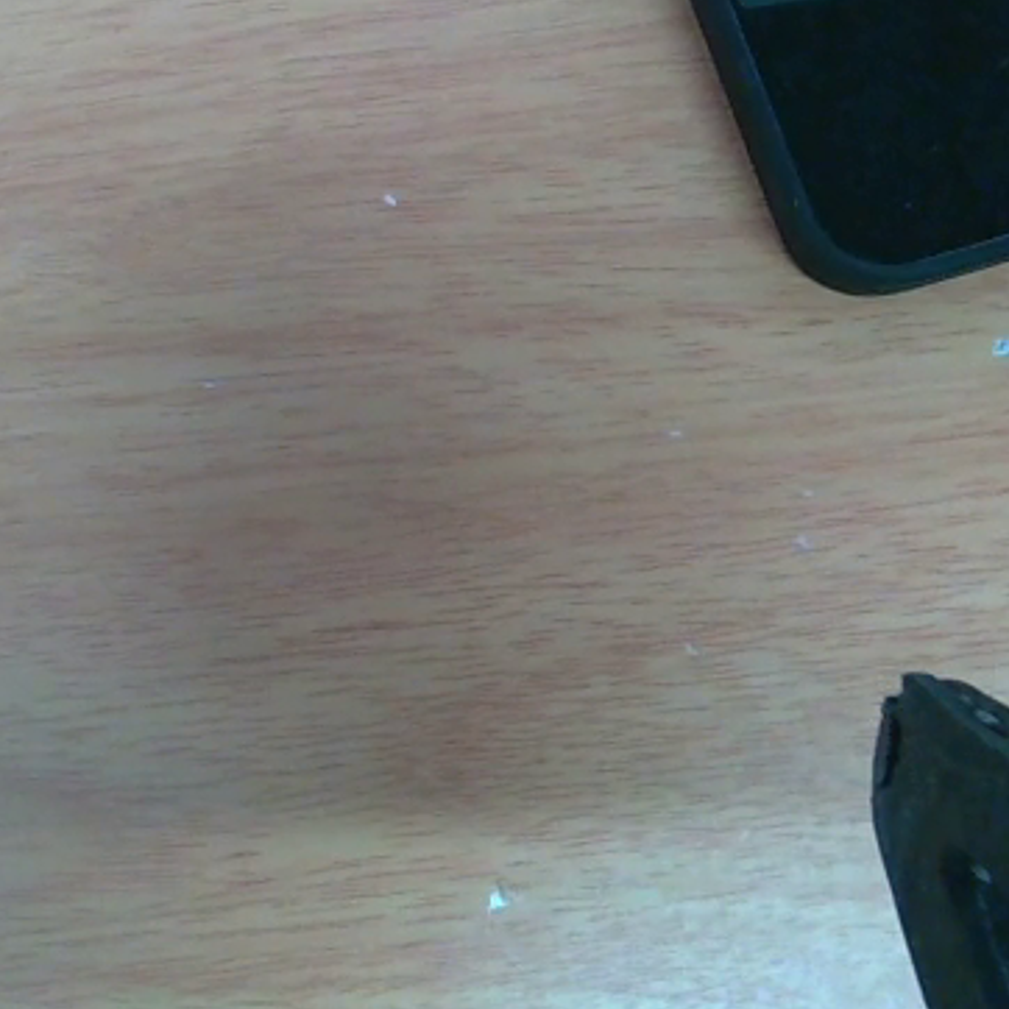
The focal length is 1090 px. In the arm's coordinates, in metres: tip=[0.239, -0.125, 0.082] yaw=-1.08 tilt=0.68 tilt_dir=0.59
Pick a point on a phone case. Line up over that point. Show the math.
Phone case: pixel (818, 252)
Where the gripper would land: (407, 679)
Error right in the picture ≈ 0.063 m
Error up in the picture ≈ 0.065 m
Picture right, in the arm's axes = (cos(yaw), sin(yaw)) = (cos(-1.08), sin(-1.08)) = (0.471, -0.882)
Picture up, in the arm's axes = (-sin(yaw), cos(yaw)) = (0.882, 0.471)
Move = error right × picture right + error up × picture up = 0.063 × (0.471, -0.882) + 0.065 × (0.882, 0.471) = (0.087, -0.025) m
New position = tip + move = (0.239, -0.125) + (0.087, -0.025) = (0.326, -0.150) m
Distance to move = √(0.087² + (-0.025)²) = 0.091 m
Lined up already (within 0.02 m)? 0.091 ≥ 0.02, so no
